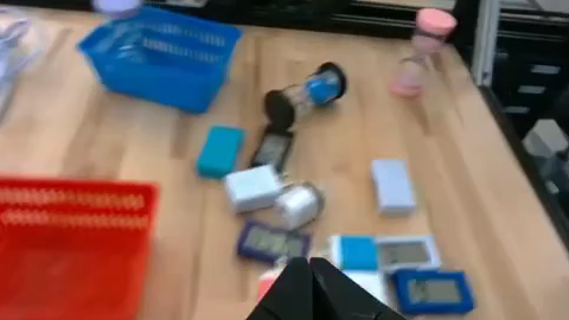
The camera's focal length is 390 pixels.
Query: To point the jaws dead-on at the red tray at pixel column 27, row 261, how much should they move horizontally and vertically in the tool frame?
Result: left by 21.6 cm and down by 9.4 cm
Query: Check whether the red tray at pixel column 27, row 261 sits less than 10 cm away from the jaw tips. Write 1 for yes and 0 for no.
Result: 0
